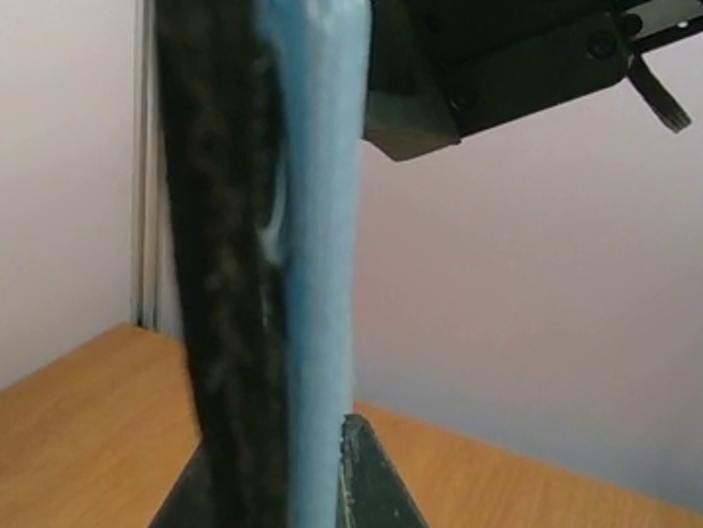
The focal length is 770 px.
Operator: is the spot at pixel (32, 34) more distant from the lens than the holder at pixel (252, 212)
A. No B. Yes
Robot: B. Yes
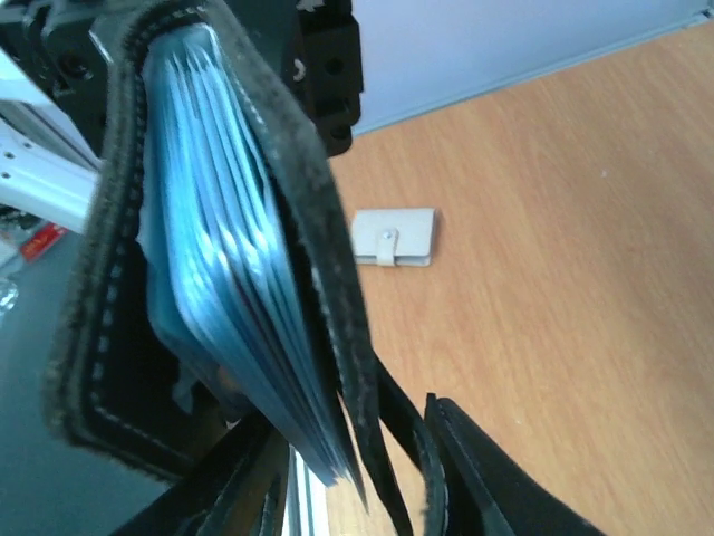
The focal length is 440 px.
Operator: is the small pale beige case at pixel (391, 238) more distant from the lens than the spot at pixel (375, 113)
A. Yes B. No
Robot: B. No
